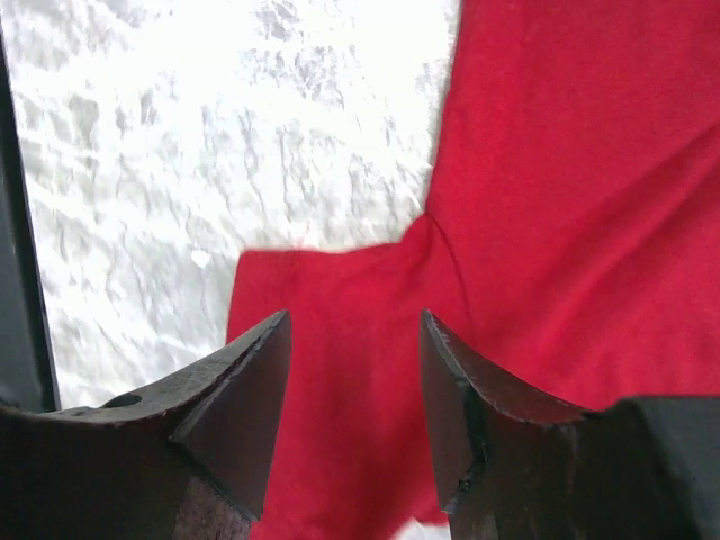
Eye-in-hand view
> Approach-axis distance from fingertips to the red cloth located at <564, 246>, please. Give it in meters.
approx. 0.072 m
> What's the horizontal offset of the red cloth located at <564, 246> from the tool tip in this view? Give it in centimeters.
right by 10.4 cm
